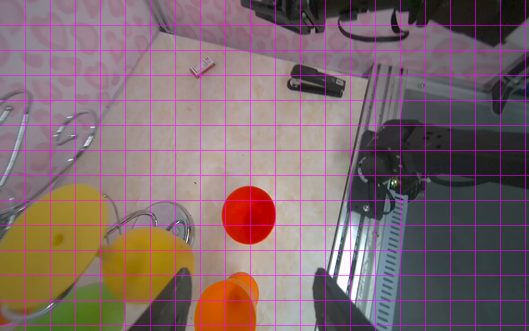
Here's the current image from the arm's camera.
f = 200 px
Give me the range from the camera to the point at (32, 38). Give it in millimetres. 397 mm
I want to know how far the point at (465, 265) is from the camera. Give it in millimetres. 419 mm
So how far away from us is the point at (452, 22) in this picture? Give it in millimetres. 181 mm
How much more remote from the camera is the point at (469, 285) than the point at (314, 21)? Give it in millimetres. 158 mm
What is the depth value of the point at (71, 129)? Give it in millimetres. 517 mm
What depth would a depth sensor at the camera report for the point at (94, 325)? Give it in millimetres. 203 mm
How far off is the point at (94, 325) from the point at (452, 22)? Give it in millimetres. 445 mm
